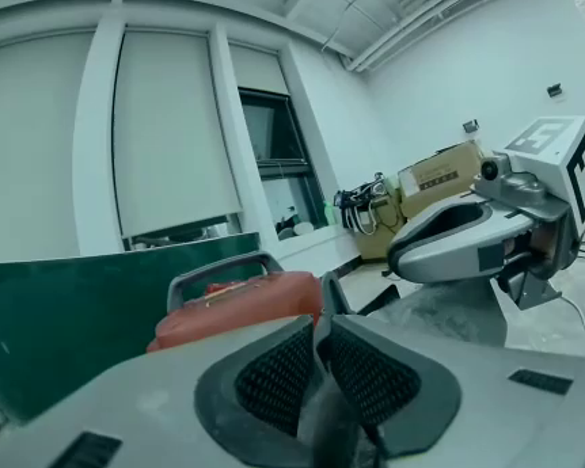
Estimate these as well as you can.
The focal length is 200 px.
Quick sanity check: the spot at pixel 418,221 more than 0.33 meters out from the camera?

No

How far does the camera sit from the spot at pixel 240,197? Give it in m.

1.45 meters

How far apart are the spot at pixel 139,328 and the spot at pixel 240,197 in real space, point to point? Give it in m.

1.15 meters

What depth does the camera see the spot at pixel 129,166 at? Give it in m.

1.09 meters

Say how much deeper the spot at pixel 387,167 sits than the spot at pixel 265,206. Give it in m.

0.96 meters

